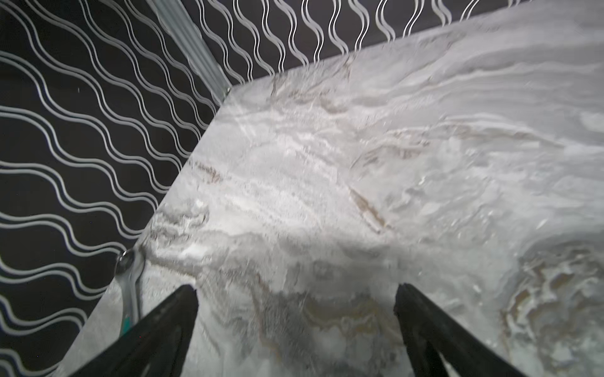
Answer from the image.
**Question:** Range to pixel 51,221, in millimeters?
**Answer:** 248 millimeters

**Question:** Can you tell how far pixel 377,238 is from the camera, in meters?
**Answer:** 0.170 meters

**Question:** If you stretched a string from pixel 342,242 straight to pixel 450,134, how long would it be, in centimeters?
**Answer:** 14.3 centimeters

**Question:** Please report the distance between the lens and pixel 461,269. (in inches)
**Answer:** 5.5 inches

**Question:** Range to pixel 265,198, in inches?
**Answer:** 9.5 inches

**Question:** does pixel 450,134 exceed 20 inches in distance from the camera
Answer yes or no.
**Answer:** no

